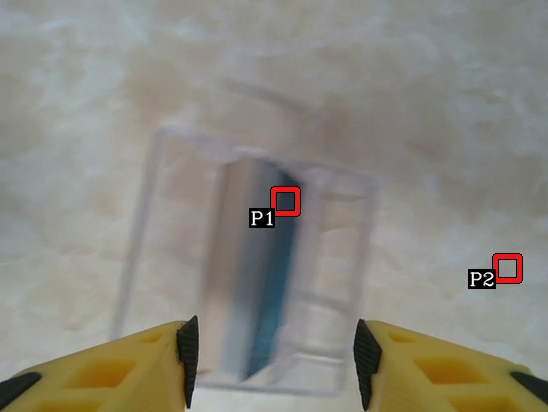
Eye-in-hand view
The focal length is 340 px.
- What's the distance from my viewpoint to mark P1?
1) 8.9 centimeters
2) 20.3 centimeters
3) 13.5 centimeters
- 2)
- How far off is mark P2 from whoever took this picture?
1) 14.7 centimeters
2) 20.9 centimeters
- 2)
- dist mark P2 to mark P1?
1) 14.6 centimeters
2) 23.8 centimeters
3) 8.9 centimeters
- 1)
